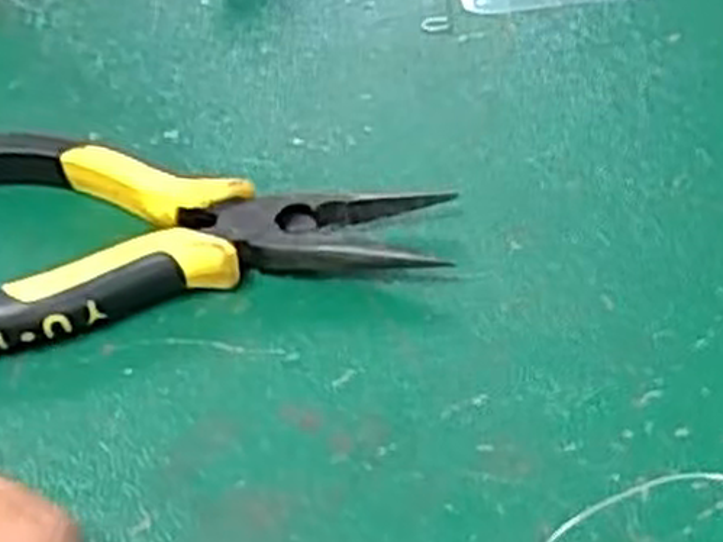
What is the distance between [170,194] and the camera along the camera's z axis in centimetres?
31.4

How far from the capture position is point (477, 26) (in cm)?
38.7

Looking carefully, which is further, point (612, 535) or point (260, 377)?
point (260, 377)

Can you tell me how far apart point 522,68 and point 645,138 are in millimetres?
55

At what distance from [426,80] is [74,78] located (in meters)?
0.124

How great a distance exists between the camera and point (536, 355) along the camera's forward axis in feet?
0.906

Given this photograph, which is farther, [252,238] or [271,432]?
[252,238]

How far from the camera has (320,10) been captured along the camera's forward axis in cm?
40.6

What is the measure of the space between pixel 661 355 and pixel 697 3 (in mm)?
173

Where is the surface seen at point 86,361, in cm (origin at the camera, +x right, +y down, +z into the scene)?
(-7.1, 2.3, 29.1)

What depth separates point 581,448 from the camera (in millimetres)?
256

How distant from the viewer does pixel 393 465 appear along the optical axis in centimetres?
25.9

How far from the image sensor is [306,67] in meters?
0.382

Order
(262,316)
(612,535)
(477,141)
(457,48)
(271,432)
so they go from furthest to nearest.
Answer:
(457,48) → (477,141) → (262,316) → (271,432) → (612,535)

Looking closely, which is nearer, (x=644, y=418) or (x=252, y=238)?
(x=644, y=418)

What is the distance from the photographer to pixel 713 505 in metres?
0.239

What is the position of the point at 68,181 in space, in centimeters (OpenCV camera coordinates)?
(-8.7, -2.7, 33.6)

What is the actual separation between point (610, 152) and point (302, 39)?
0.125 metres

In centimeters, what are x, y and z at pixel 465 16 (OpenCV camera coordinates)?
(3.7, -9.1, 39.1)

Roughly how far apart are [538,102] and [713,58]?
6.8 cm

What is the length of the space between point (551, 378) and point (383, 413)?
1.67 inches

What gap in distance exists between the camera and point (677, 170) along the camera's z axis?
323mm

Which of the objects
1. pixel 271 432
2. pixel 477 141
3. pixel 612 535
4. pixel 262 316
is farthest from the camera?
pixel 477 141
